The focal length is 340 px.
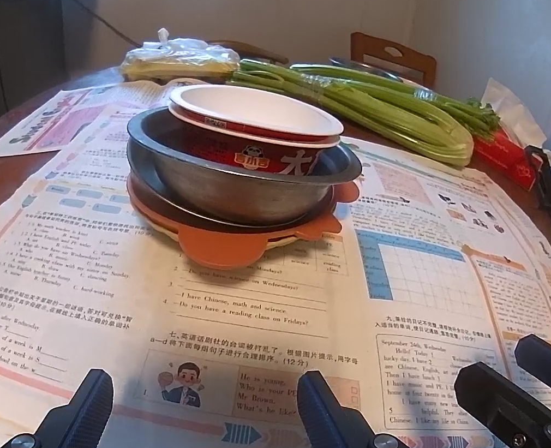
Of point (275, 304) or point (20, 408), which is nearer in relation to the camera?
point (20, 408)

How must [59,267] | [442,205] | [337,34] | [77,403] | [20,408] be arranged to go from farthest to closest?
[337,34] > [442,205] > [59,267] > [20,408] > [77,403]

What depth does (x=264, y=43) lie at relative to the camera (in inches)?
52.35

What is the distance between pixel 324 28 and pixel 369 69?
800 millimetres

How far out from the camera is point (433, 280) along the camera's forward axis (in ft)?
0.781

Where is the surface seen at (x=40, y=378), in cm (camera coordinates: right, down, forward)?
(-11.3, 7.2, 12.1)

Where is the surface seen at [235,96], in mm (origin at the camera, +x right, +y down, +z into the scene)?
(-25, -95, 236)

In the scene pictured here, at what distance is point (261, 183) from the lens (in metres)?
0.172

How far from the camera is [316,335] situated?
180mm

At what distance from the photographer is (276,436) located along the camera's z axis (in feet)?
0.425

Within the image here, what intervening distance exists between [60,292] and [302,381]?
14.9cm

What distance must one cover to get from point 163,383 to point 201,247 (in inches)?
2.80

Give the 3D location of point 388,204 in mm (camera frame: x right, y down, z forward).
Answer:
(109, -21, 311)

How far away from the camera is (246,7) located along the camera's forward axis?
1.218 metres

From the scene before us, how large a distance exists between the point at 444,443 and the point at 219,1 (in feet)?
4.946

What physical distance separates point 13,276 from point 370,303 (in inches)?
9.11

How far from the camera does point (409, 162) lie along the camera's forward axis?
428mm

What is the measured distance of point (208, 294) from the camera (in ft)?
0.618

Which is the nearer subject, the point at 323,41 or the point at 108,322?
the point at 108,322

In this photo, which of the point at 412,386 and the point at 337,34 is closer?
the point at 412,386

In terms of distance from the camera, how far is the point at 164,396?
133 millimetres

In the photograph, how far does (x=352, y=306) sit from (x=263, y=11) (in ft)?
4.665

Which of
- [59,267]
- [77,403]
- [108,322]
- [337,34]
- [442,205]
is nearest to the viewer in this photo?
[77,403]
